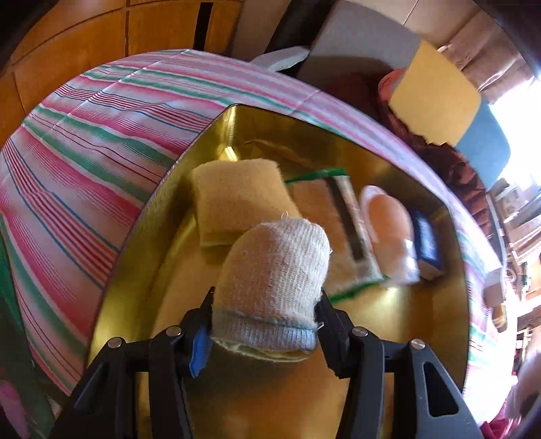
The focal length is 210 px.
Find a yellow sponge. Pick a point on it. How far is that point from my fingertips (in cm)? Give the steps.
Where the fingertips would meet: at (265, 289), depth ≈ 13.1 cm
Yellow sponge: at (237, 196), depth ≈ 12.6 cm
Ahead = object depth - fingertip depth = 12.6 - 13.1 = -0.5 cm
Right of the fingertips ≈ -1.7 cm
Down from the fingertips ≈ -5.9 cm
Total distance = √(ahead² + right² + down²) = √((-0.5)² + (-1.7)² + (-5.9)²) = 6.2 cm
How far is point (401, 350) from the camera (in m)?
0.063
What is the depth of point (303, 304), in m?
0.086
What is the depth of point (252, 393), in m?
0.109
